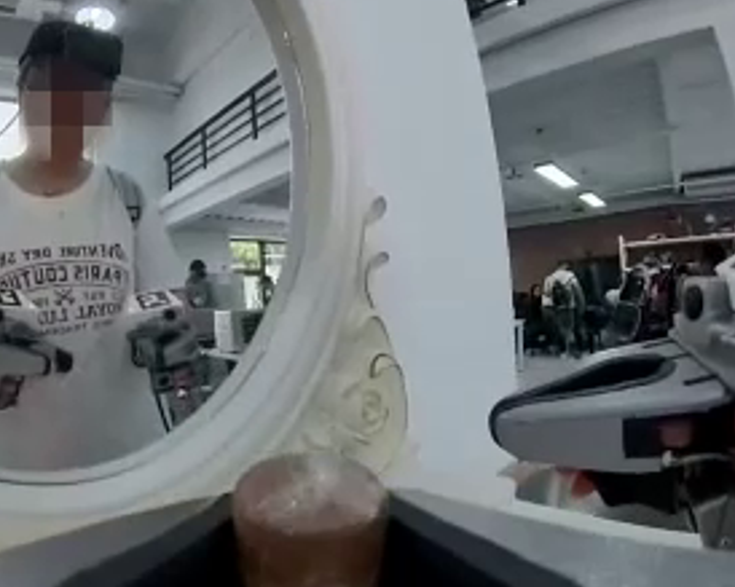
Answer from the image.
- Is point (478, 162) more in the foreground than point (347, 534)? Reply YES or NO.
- NO
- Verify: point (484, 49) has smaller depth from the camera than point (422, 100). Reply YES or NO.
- NO
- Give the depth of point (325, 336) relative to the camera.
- ~37.8 centimeters
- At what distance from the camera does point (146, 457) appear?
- ~26.5 centimeters
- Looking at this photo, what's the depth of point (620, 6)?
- ~214.2 centimeters
